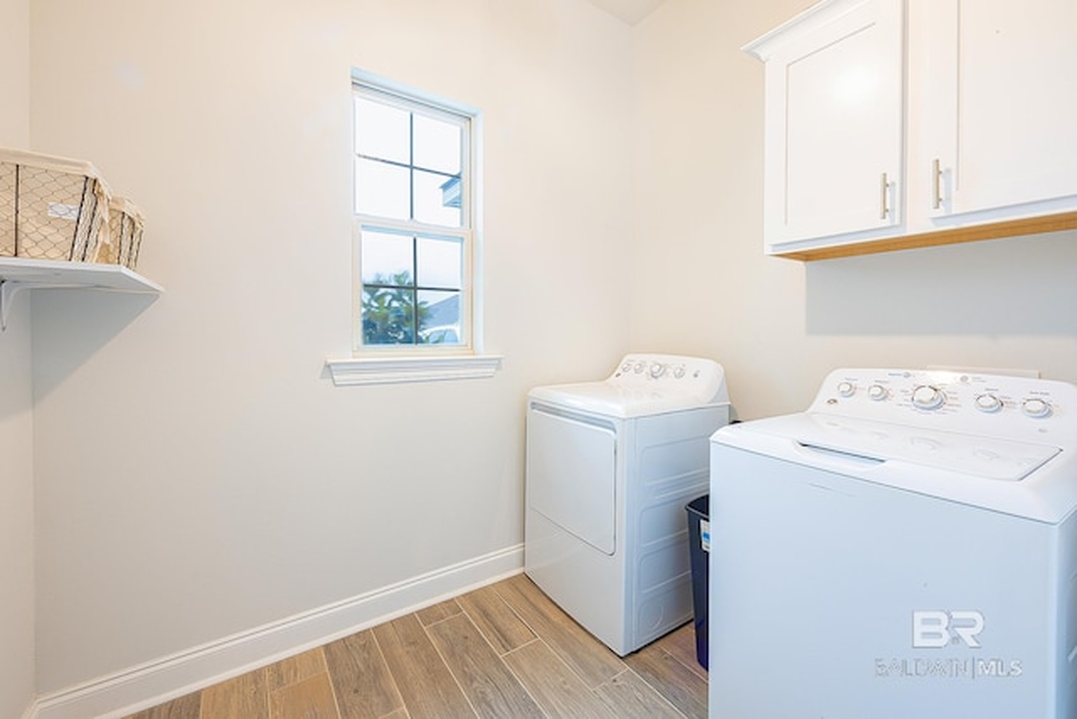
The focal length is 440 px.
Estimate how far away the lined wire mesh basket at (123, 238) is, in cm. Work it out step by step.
Edges: (128, 200), (114, 265)
Actual span ≈ 17.6 cm
Span in pixels = √((128 - 114)² + (265 - 200)²) = 66 px
Distance = focal length × actual span / span in pixels = 440 × 17.6 / 66 = 117.3 cm
